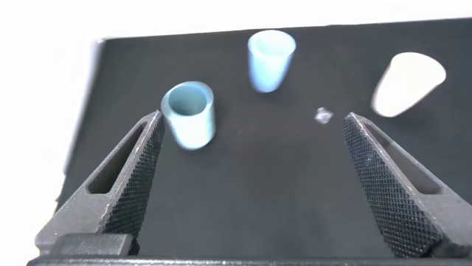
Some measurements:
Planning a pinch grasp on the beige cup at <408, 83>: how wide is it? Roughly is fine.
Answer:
82 mm
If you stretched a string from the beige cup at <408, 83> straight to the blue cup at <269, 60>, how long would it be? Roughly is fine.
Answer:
234 mm
